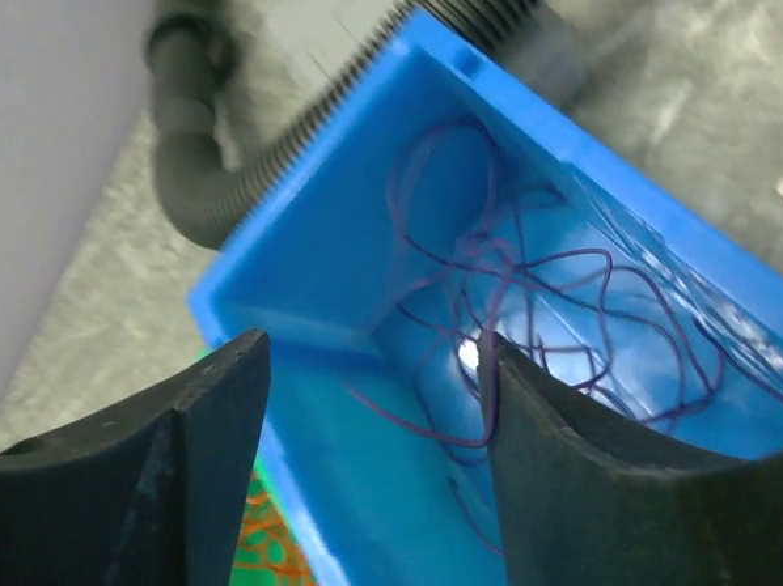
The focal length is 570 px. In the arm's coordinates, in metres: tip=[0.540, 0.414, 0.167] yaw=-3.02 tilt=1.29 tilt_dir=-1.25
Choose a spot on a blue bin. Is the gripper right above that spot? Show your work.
Blue bin: at (299, 279)
Where the gripper would land: (552, 398)
Offset right in the picture: about -0.083 m
Offset up in the picture: about 0.049 m
Picture right, in the arm's axes = (cos(yaw), sin(yaw)) = (cos(-3.02), sin(-3.02)) = (-0.993, -0.121)
Picture up, in the arm's axes = (-sin(yaw), cos(yaw)) = (0.121, -0.993)
Move = offset right * picture right + offset up * picture up = -0.083 * (-0.993, -0.121) + 0.049 * (0.121, -0.993) = (0.088, -0.039) m
Goal = tip + move = (0.540, 0.414) + (0.088, -0.039) = (0.628, 0.375) m
Length of the move = sqrt(0.088^2 + (-0.039)^2) = 0.096 m
Lined up (within 0.02 m)? 0.096 >= 0.02, so no
